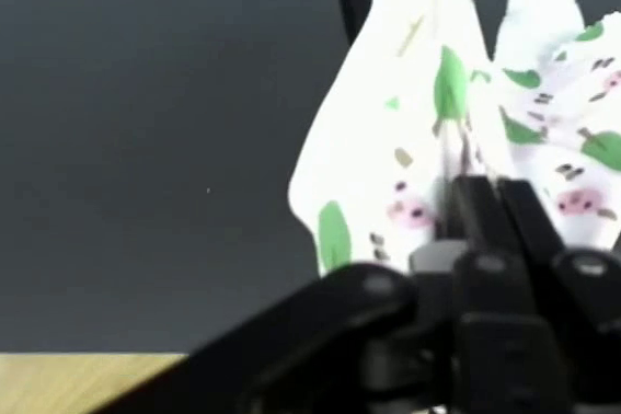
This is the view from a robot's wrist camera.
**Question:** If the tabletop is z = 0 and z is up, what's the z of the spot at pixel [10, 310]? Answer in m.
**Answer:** around 0.000 meters

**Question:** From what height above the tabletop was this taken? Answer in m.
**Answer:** around 0.470 meters

